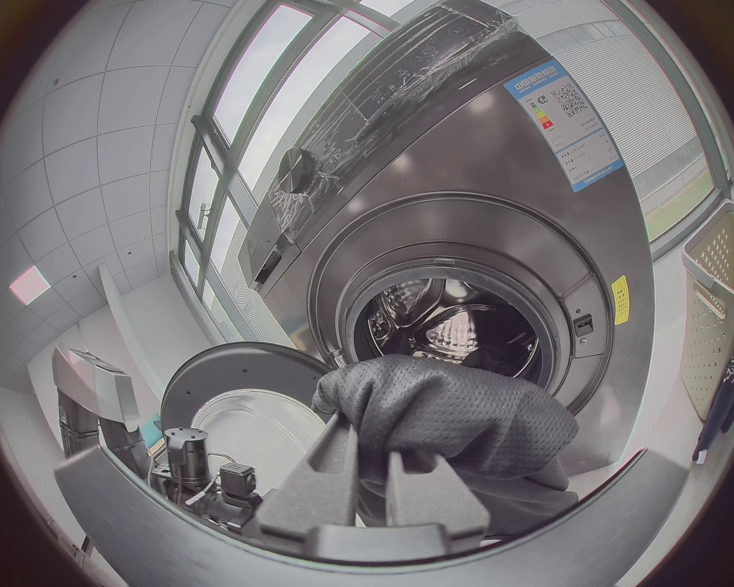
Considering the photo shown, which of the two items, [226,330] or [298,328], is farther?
[226,330]

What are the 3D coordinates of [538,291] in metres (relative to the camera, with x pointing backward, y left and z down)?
(-0.163, -0.174, -0.001)

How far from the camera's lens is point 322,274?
0.951ft

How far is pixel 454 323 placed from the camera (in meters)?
0.543

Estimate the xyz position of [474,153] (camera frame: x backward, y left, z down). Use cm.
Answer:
(-13.6, -9.2, -12.0)

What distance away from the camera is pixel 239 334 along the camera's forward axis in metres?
2.445

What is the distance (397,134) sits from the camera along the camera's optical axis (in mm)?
154

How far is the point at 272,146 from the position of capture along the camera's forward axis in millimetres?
1094

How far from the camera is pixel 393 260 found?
0.230 meters

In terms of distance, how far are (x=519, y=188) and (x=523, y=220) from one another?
29mm

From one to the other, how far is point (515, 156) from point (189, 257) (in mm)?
3758

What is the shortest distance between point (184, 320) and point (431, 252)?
13.750ft

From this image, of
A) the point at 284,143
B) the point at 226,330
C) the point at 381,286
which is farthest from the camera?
the point at 226,330

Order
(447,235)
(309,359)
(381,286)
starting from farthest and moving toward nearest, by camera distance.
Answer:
(309,359)
(381,286)
(447,235)

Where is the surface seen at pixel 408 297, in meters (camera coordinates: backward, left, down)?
(-0.580, -0.123, 0.012)

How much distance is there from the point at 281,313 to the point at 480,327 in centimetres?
50.6

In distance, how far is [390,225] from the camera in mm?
209

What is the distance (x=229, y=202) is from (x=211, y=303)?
220.0 centimetres

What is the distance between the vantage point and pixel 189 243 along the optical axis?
2.163 metres

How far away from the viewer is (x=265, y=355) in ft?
1.048

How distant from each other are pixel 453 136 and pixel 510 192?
69 millimetres

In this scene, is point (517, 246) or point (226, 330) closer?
point (517, 246)

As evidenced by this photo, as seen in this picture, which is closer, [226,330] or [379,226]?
[379,226]
